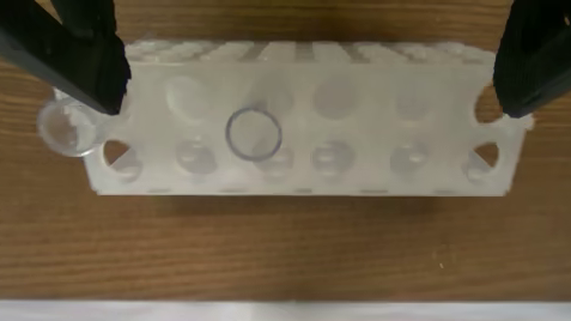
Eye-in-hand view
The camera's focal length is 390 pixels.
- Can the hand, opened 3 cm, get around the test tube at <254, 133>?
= Yes.
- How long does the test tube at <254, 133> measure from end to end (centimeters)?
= 3.3
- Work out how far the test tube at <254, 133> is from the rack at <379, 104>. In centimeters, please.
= 5.2
